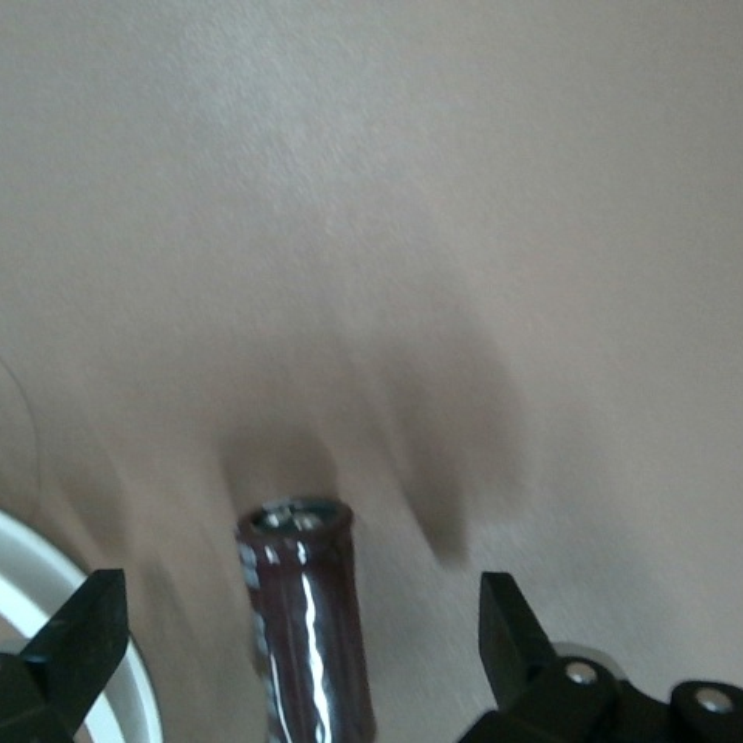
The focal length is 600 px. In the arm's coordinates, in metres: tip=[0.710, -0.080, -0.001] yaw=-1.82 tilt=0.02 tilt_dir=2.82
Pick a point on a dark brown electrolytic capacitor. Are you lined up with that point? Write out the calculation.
Dark brown electrolytic capacitor: pixel (296, 542)
Going straight down, the gripper lands at: (303, 604)
Gap right in the picture ≈ 0.002 m
Gap up in the picture ≈ 0.026 m
Picture right, in the arm's axes = (cos(yaw), sin(yaw)) = (cos(-1.82), sin(-1.82)) = (-0.247, -0.969)
Picture up, in the arm's axes = (-sin(yaw), cos(yaw)) = (0.969, -0.247)
Move = gap right × picture right + gap up × picture up = 0.002 × (-0.247, -0.969) + 0.026 × (0.969, -0.247) = (0.025, -0.008) m
New position = tip + move = (0.710, -0.080) + (0.025, -0.008) = (0.735, -0.088) m
Length of the move = √(0.025² + (-0.008)²) = 0.026 m
Lined up (within 0.02 m)? 0.026 ≥ 0.02, so no
